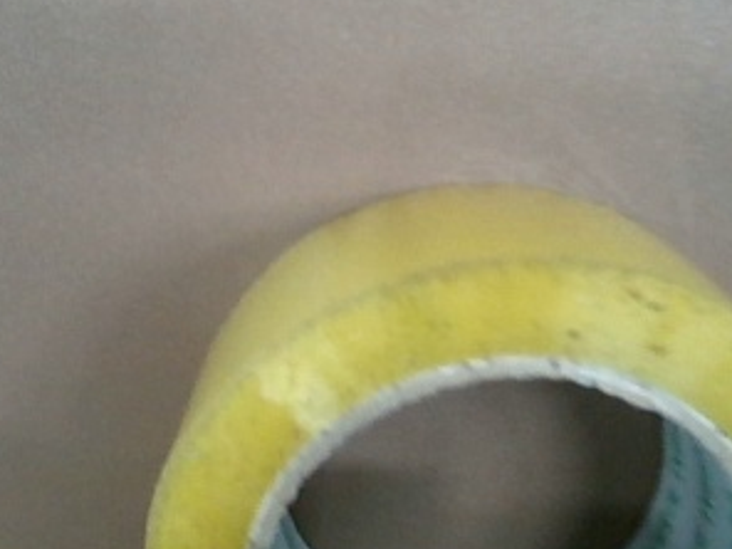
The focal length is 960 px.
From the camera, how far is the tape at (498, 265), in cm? ~12.4 centimetres
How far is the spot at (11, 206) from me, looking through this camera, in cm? ~16.7 centimetres
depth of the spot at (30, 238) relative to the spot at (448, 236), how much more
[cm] ~3.0 centimetres
